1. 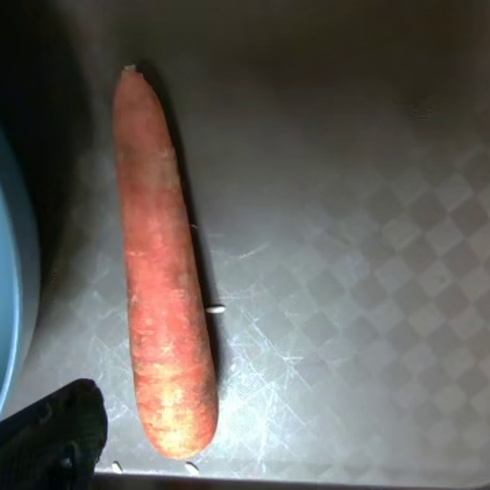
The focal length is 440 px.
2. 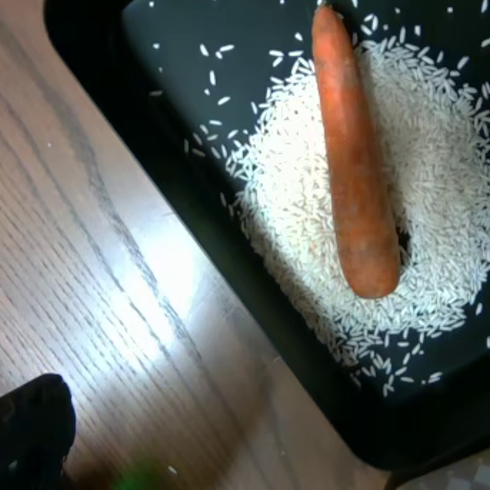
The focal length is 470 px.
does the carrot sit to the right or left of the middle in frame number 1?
left

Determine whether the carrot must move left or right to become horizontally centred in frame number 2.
left

